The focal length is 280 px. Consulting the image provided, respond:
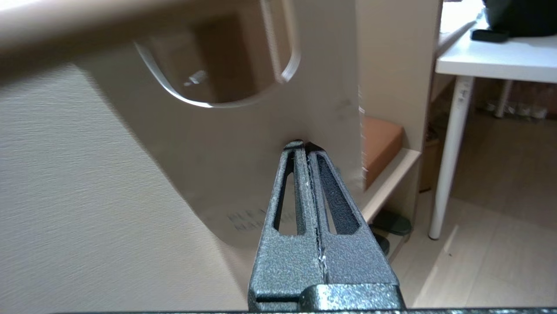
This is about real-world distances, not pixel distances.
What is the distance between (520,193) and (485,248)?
36.5 centimetres

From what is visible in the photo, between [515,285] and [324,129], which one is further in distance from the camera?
[515,285]

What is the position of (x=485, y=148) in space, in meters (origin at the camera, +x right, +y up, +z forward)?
(1.061, 0.073, 1.448)

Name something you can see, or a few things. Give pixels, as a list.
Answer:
- handle [86, 22]

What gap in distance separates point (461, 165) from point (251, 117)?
5.012ft

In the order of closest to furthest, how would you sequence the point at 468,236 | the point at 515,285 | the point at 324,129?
the point at 324,129 < the point at 515,285 < the point at 468,236

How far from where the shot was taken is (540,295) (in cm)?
91.0

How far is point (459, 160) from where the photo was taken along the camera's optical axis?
1394mm

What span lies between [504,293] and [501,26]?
0.823m

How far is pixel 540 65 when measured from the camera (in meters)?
0.624

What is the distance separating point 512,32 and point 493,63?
210 mm

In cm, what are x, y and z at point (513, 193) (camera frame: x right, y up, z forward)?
(101.0, -13.5, 121.5)

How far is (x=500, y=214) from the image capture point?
3.755 ft

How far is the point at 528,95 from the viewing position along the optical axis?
153.6 centimetres

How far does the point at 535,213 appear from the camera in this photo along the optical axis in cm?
113.3

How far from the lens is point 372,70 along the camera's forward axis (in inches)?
33.32

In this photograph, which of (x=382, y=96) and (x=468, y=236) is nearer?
(x=382, y=96)

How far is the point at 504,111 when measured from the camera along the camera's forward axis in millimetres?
1638
